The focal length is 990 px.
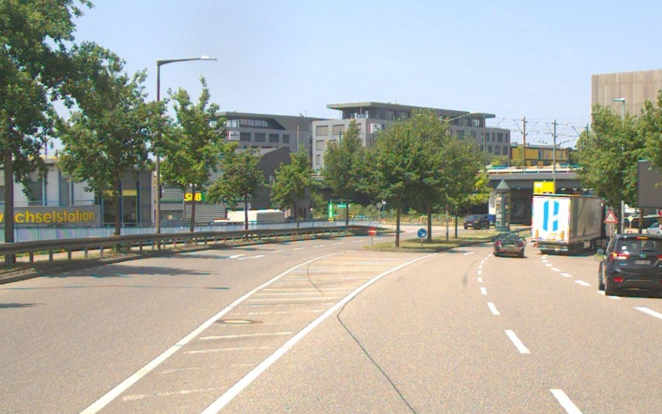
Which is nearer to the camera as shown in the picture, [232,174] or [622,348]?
[622,348]

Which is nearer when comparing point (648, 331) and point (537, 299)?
point (648, 331)

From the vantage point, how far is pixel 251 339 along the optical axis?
1383 centimetres

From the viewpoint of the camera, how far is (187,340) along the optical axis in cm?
1356

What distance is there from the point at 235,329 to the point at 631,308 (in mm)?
9655

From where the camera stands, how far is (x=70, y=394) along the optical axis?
9185 millimetres

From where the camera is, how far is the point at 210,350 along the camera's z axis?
41.7ft

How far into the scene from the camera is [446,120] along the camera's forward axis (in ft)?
249

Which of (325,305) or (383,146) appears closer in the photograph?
(325,305)

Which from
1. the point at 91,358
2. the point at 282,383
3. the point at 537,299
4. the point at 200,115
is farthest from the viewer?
the point at 200,115

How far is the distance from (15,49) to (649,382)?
82.9 ft

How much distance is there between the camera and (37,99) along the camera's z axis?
28421 mm

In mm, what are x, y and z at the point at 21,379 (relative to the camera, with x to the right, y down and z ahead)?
(-3115, 1661, 10179)

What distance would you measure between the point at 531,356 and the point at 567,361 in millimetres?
603

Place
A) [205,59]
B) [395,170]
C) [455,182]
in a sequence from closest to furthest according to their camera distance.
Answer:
[205,59] → [395,170] → [455,182]

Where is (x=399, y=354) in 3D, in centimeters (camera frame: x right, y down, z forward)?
(86, 177, 1243)

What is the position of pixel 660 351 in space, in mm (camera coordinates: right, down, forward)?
(4406, 1841, 12934)

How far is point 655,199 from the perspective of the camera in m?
45.2

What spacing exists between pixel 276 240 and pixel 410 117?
15.4 m

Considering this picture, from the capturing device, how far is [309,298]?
71.3ft

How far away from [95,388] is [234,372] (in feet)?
5.63

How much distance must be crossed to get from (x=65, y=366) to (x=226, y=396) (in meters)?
2.82

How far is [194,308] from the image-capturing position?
18.6m
